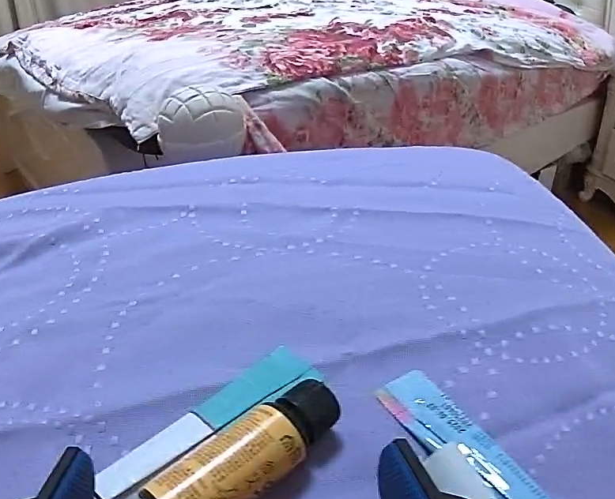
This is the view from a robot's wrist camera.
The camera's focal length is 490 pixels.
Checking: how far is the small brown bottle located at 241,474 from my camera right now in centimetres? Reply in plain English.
Around 12.7 cm.
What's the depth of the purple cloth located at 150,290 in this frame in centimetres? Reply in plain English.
Roughly 22.4 cm.
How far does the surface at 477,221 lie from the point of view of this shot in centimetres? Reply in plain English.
Depth: 27.9 cm.
